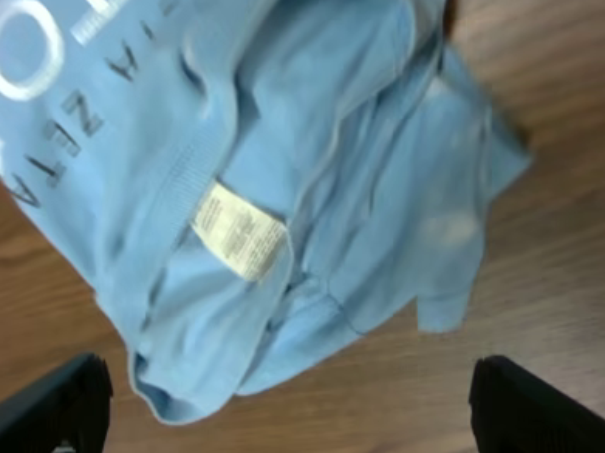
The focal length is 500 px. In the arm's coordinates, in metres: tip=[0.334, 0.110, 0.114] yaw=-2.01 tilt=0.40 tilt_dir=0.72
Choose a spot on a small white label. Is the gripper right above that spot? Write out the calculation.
Small white label: at (240, 232)
Spot straight below the gripper: (386, 228)
Gap right in the image ≈ -0.049 m
Gap up in the image ≈ -0.002 m
Image right, in the arm's axes = (cos(yaw), sin(yaw)) = (cos(-2.01), sin(-2.01)) = (-0.425, -0.905)
Image up, in the arm's axes = (-sin(yaw), cos(yaw)) = (0.905, -0.425)
Move = gap right × image right + gap up × image up = -0.049 × (-0.425, -0.905) + (-0.002) × (0.905, -0.425) = (0.019, 0.045) m
Target = tip + move = (0.334, 0.110) + (0.019, 0.045) = (0.353, 0.155) m
Length of the move = √(0.019² + 0.045²) = 0.049 m
Lined up (within 0.02 m)? 0.049 ≥ 0.02, so no
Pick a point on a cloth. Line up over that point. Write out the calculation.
Cloth: at (257, 74)
Spot straight below the gripper: (386, 228)
Gap right in the image ≈ -0.045 m
Gap up in the image ≈ 0.053 m
Image right, in the arm's axes = (cos(yaw), sin(yaw)) = (cos(-2.01), sin(-2.01)) = (-0.425, -0.905)
Image up, in the arm's axes = (-sin(yaw), cos(yaw)) = (0.905, -0.425)
Move = gap right × image right + gap up × image up = -0.045 × (-0.425, -0.905) + 0.053 × (0.905, -0.425) = (0.067, 0.018) m
Target = tip + move = (0.334, 0.110) + (0.067, 0.018) = (0.401, 0.128) m
Length of the move = √(0.067² + 0.018²) = 0.069 m
Lined up before moving (within 0.02 m)? 0.069 ≥ 0.02, so no
